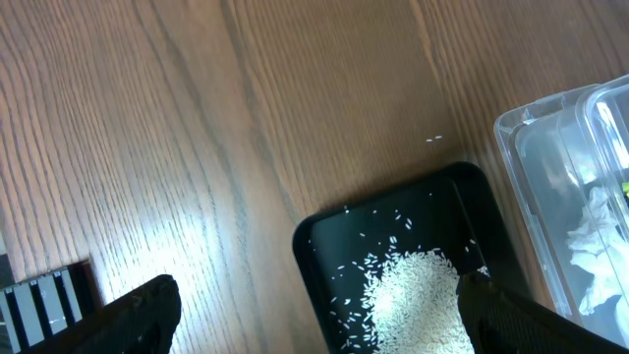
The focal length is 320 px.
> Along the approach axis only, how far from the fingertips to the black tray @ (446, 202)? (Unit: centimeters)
20.7
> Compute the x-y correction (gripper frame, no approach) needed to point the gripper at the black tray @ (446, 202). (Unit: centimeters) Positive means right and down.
[13.1, 9.1]
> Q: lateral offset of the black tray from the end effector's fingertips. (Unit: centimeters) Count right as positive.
13.1
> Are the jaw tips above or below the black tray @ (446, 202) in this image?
below
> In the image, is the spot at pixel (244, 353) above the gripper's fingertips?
no
